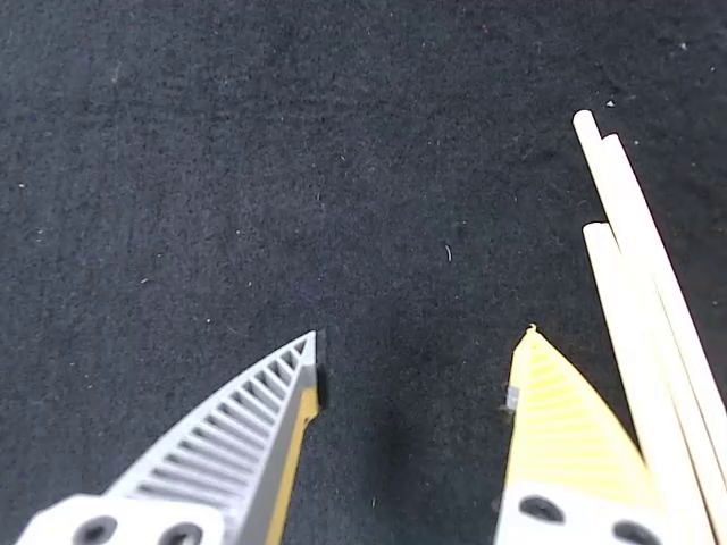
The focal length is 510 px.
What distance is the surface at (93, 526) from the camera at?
Estimated at 0.07 metres.
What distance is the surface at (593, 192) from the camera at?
Estimated at 0.16 metres.
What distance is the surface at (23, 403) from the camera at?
Estimated at 0.16 metres.
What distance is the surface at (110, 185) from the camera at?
Estimated at 0.18 metres.
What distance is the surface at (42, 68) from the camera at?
Estimated at 0.20 metres.
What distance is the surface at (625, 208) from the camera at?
Estimated at 0.16 metres.
